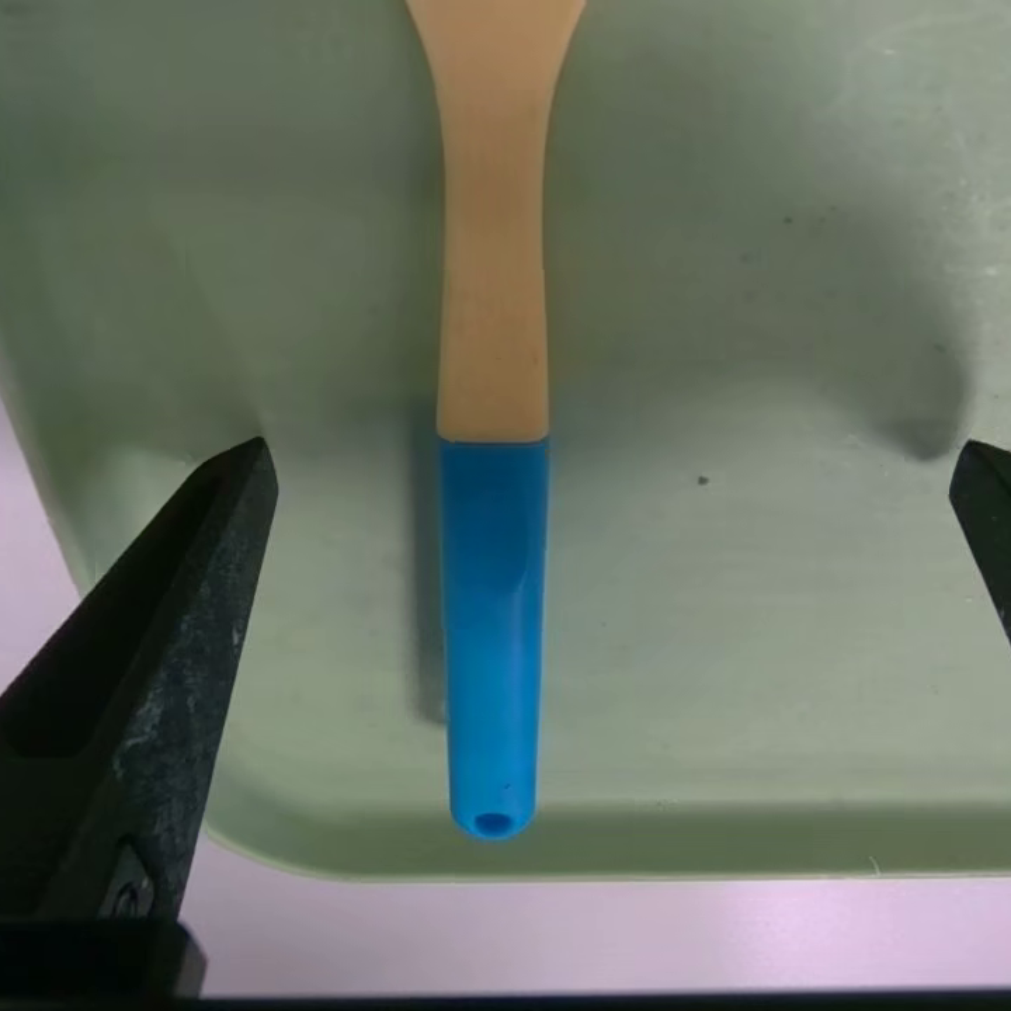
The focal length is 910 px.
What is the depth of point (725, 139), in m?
0.103
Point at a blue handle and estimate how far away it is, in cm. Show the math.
Pixel: (493, 560)
Endpoints: (444, 639), (542, 639)
Apparent span = 542 − 444 = 98 px
Real span ≈ 1.4 cm
Distance from the camera = focal length × real span ÷ apparent span = 910 × 1.4 ÷ 98 = 13.0 cm
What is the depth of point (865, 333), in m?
0.118
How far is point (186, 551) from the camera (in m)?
0.097
